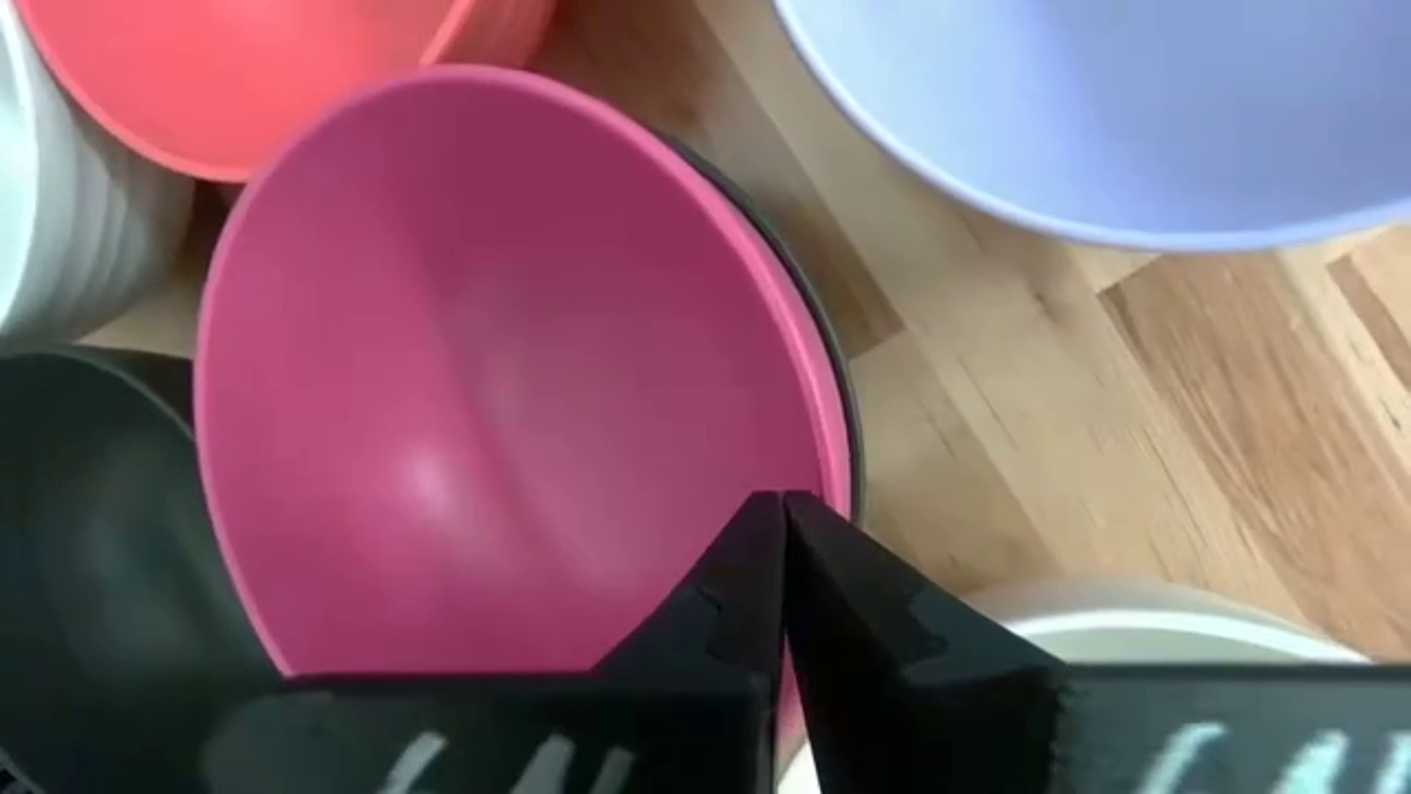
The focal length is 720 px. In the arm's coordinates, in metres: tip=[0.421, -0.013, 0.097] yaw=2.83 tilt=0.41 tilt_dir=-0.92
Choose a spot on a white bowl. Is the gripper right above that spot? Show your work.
White bowl: at (95, 208)
Where the gripper would land: (875, 422)
Gap right in the image: about -0.213 m
Gap up in the image: about 0.059 m
Image right, in the arm's axes = (cos(yaw), sin(yaw)) = (cos(2.83), sin(2.83)) = (-0.952, 0.307)
Image up, in the arm's axes = (-sin(yaw), cos(yaw)) = (-0.307, -0.952)
Move = gap right * image right + gap up * image up = -0.213 * (-0.952, 0.307) + 0.059 * (-0.307, -0.952) = (0.185, -0.122) m
New position = tip + move = (0.421, -0.013) + (0.185, -0.122) = (0.606, -0.135) m
Length of the move = sqrt(0.185^2 + (-0.122)^2) = 0.222 m
Lined up (within 0.02 m)? 0.222 >= 0.02, so no
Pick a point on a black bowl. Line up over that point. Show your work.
Black bowl: at (135, 658)
Where the gripper would land: (875, 422)
Gap right in the image: about -0.261 m
Gap up in the image: about -0.098 m
Image right, in the arm's axes = (cos(yaw), sin(yaw)) = (cos(2.83), sin(2.83)) = (-0.952, 0.307)
Image up, in the arm's axes = (-sin(yaw), cos(yaw)) = (-0.307, -0.952)
Move = gap right * image right + gap up * image up = -0.261 * (-0.952, 0.307) + (-0.098) * (-0.307, -0.952) = (0.279, 0.013) m
New position = tip + move = (0.421, -0.013) + (0.279, 0.013) = (0.700, 0.000) m
Length of the move = sqrt(0.279^2 + 0.013^2) = 0.279 m
Lined up already (within 0.02 m)? 0.279 >= 0.02, so no
